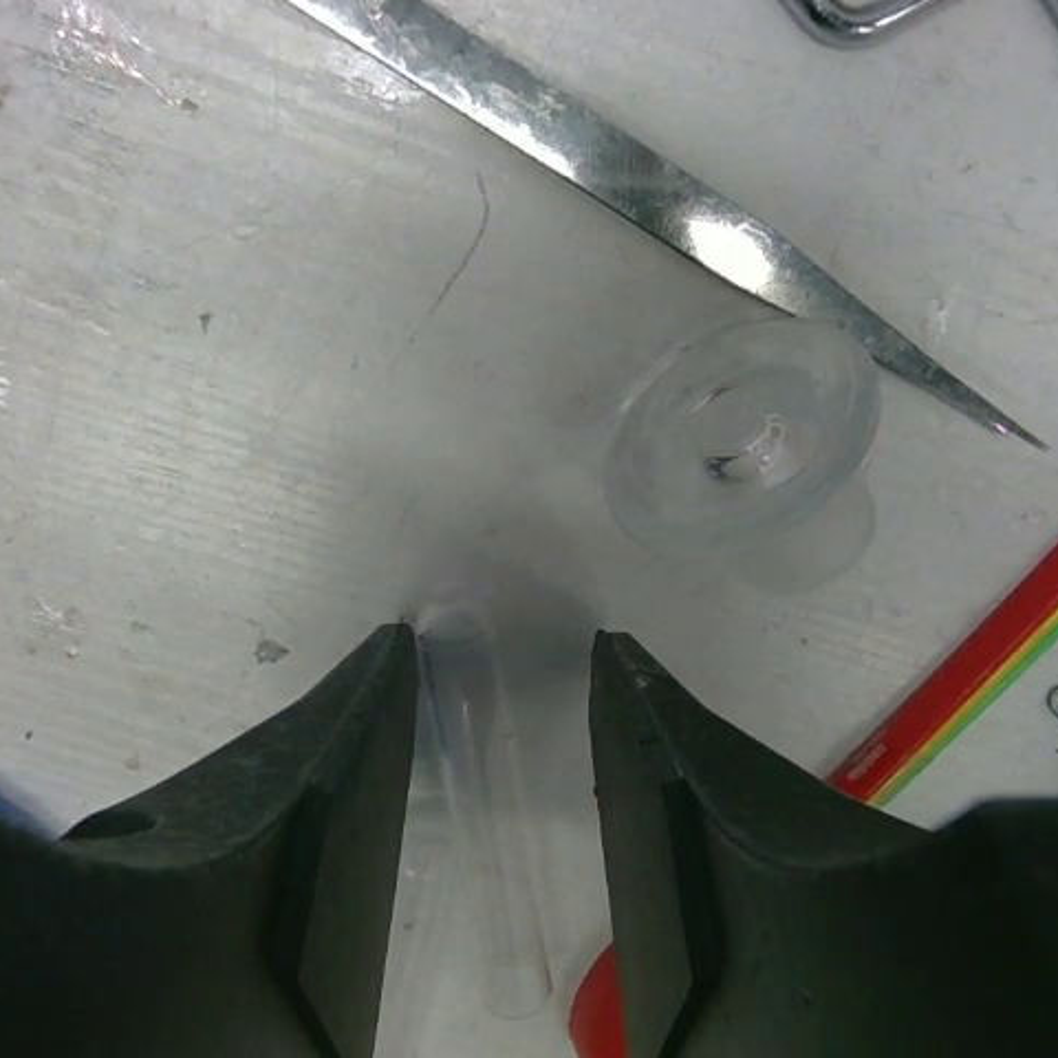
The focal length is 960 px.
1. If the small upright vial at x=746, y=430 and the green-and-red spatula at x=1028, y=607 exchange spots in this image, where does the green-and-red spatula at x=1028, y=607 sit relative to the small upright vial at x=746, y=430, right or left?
left
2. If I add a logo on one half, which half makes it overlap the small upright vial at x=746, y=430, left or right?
right
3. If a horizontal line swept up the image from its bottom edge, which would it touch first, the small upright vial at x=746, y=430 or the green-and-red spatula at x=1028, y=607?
the green-and-red spatula
